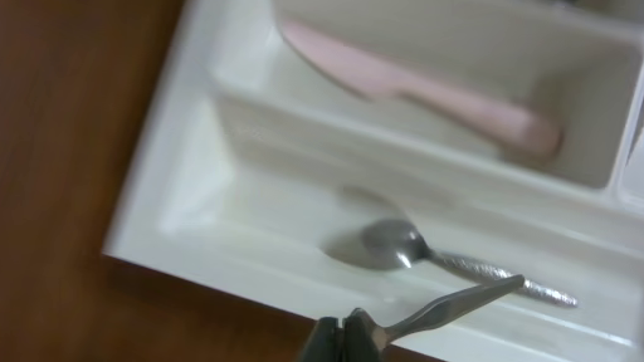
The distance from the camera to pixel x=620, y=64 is 19.6 centimetres.
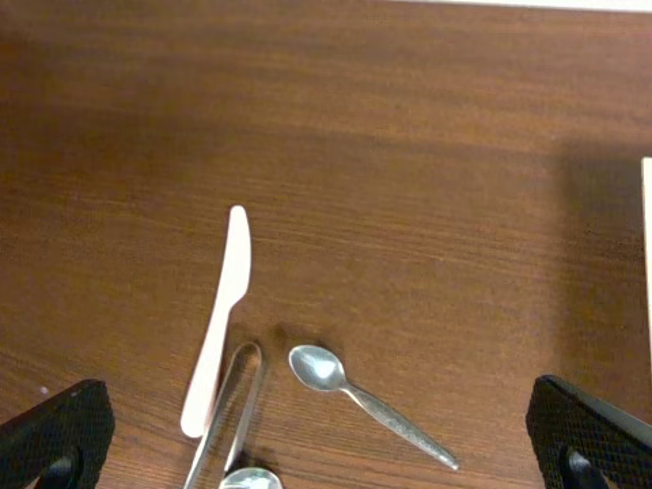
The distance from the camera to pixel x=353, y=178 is 36.7 centimetres.
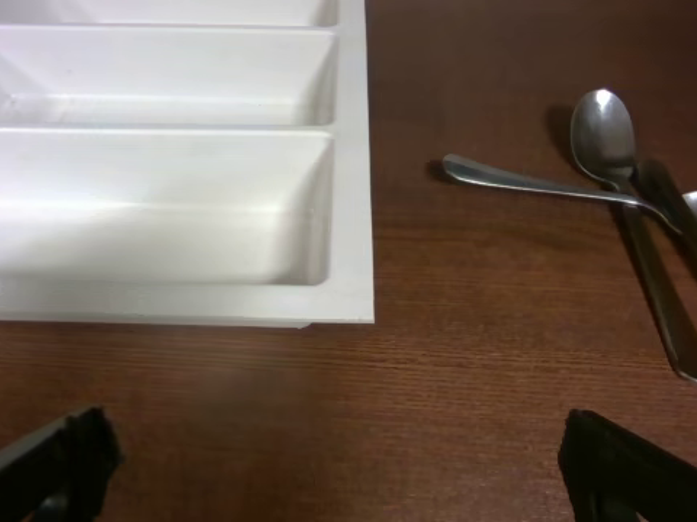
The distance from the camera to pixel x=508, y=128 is 32.8 centimetres.
